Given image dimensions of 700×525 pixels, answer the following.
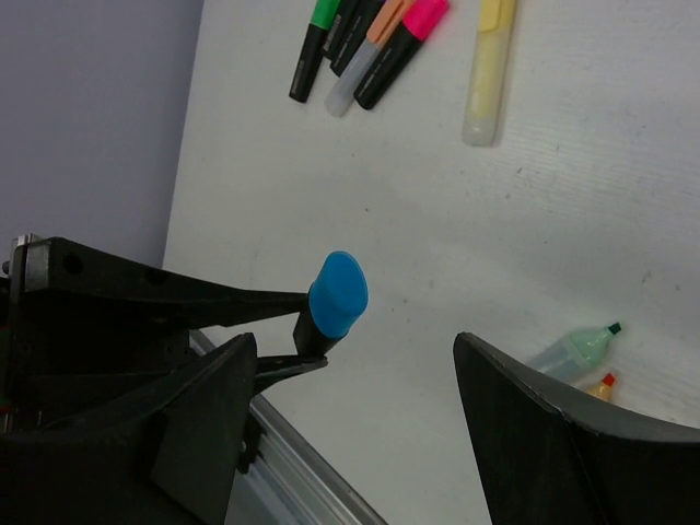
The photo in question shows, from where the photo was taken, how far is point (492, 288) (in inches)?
11.86

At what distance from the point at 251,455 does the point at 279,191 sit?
30.9 cm

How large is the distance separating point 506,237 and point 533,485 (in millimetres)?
234

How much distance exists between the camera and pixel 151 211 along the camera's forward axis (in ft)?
2.34

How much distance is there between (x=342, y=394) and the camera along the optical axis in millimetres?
409

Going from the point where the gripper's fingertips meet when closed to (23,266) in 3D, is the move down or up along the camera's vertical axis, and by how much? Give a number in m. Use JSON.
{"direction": "up", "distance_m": 0.019}

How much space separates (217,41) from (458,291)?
0.50 metres

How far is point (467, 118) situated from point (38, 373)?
28.2 centimetres

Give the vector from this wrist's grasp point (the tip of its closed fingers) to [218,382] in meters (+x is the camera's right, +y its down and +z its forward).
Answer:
(-0.033, 0.010, -0.044)

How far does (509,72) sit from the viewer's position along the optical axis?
0.29 meters

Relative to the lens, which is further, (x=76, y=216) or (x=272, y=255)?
(x=76, y=216)

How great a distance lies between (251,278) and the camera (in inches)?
20.59

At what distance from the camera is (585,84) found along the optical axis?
25.8cm

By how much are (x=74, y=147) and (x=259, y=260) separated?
347mm

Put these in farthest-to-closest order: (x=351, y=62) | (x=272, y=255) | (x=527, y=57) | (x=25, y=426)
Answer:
(x=272, y=255), (x=351, y=62), (x=527, y=57), (x=25, y=426)

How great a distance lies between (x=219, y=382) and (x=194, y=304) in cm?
9.7

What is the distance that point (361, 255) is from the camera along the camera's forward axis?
0.39 metres

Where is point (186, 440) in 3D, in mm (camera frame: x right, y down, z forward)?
(-35, 34, 86)

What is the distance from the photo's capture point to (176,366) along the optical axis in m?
0.22

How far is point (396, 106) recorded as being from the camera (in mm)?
362

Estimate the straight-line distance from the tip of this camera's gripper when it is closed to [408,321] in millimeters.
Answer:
210

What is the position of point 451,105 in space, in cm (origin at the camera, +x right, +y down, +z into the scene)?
(7.0, -12.4, 32.5)

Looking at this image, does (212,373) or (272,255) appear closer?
(212,373)

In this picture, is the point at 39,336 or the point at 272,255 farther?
the point at 272,255

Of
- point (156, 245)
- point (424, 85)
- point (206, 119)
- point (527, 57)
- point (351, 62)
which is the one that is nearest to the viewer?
point (527, 57)

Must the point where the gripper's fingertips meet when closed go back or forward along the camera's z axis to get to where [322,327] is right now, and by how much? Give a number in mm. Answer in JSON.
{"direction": "forward", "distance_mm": 29}

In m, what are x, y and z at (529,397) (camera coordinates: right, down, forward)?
(0.034, 0.025, 0.085)
